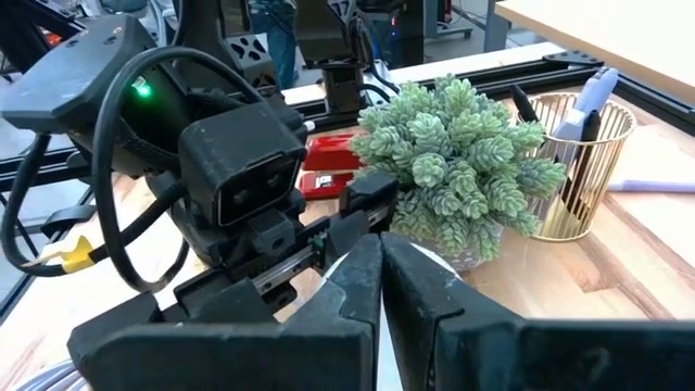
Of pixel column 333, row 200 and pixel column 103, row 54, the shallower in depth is pixel column 103, row 54.
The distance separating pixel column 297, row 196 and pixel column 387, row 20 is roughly 2372 mm.
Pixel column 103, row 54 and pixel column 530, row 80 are 527 mm apart.
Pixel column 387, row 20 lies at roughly 2260 mm from the camera.
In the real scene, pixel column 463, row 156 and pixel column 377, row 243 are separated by 148 mm, point to point.
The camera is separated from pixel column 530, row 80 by 511 mm.
